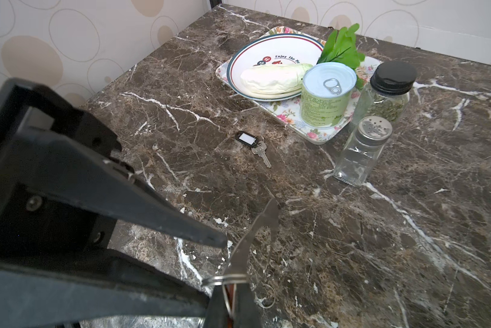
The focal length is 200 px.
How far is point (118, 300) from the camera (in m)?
0.075
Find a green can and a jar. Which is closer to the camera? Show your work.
Green can: at (330, 79), depth ≈ 30.6 cm
Jar: at (360, 155), depth ≈ 24.0 cm
Comparison: 24.0 < 30.6
Answer: jar
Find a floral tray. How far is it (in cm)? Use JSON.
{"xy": [285, 110], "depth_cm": 37.5}
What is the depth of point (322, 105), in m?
0.304
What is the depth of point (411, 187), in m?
0.271
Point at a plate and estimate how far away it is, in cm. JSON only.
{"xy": [281, 48], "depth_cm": 45.1}
